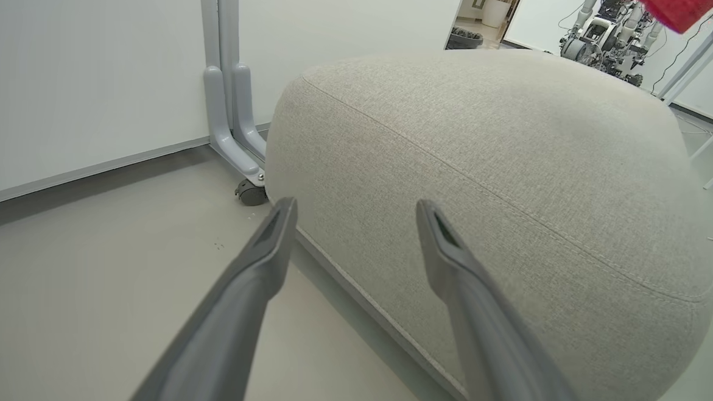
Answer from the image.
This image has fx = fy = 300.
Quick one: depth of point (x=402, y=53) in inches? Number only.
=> 19.7
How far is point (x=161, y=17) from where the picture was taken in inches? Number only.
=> 19.0
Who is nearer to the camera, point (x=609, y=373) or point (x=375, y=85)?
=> point (x=609, y=373)
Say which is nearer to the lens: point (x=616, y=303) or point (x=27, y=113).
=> point (x=616, y=303)
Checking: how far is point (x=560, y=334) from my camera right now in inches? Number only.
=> 9.9
